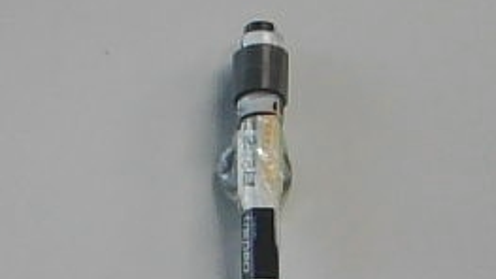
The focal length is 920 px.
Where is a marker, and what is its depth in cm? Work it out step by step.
Position in the image: (261, 59)
Endpoints: (236, 191), (283, 191)
Apparent span = 283 − 236 = 47 px
Physical span ≈ 1.9 cm
Depth = focal length × physical span / apparent span = 920 × 1.9 / 47 = 37.2 cm
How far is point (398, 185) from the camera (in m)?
0.389
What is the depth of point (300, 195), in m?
0.387
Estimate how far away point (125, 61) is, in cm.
39.5
